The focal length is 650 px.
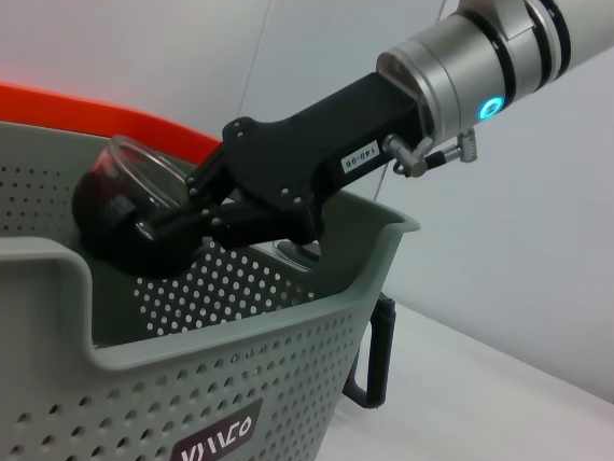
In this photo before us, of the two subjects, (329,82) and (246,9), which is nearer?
(246,9)

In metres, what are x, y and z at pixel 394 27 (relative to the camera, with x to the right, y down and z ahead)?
(0.109, -0.252, 0.823)

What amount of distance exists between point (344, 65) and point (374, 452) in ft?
1.422

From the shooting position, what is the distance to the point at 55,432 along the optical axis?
18.8 centimetres

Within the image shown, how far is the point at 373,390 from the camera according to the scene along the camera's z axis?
532mm

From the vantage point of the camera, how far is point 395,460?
0.512 meters

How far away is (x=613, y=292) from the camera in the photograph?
840 mm

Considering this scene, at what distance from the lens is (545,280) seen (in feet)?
2.871

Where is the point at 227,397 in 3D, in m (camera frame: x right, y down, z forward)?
(-0.031, 0.067, 0.260)

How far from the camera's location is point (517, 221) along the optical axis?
88.7cm

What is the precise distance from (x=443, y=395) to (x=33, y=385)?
556mm

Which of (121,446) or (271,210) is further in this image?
(271,210)

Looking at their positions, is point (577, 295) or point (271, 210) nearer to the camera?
point (271, 210)

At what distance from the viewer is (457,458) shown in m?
0.550

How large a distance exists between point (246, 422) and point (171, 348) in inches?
3.54

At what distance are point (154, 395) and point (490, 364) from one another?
2.191ft

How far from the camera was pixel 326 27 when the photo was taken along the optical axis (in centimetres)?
69.4
